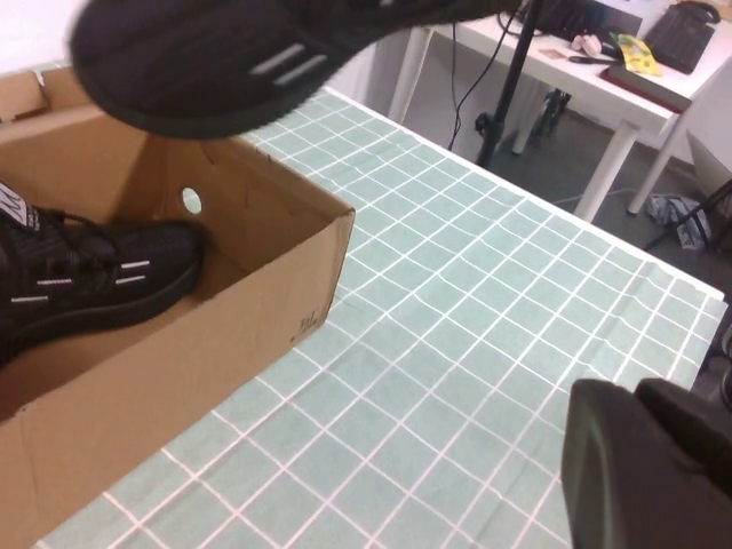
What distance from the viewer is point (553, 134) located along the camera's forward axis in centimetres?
246.9

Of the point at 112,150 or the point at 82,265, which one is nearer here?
the point at 82,265

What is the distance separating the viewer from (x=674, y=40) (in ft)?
4.460

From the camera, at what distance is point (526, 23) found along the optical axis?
3.040 feet

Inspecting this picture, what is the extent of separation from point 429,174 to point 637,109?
0.520 meters

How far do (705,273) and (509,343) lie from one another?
1.655 metres

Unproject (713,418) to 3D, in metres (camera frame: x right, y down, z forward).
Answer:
(0.048, 0.018, 0.096)

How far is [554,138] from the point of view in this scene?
2.437 meters

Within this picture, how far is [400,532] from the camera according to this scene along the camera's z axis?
457 millimetres

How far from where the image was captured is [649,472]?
0.080m

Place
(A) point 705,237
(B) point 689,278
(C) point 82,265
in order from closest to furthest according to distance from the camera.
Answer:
(C) point 82,265 < (B) point 689,278 < (A) point 705,237

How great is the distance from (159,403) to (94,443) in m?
0.046

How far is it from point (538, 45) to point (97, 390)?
108.3cm

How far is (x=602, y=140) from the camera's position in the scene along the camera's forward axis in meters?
2.515

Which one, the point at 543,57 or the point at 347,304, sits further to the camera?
the point at 543,57

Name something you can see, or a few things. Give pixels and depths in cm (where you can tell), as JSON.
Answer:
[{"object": "black stand", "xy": [518, 65], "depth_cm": 95.2}, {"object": "box", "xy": [229, 331], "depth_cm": 44.7}, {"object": "white desk", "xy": [595, 79], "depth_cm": 116.6}, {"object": "shoe", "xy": [253, 57]}, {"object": "mate", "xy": [79, 286], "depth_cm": 48.5}]

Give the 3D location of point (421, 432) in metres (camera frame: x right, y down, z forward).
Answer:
(0.045, 0.112, 0.520)

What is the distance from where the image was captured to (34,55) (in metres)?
0.806
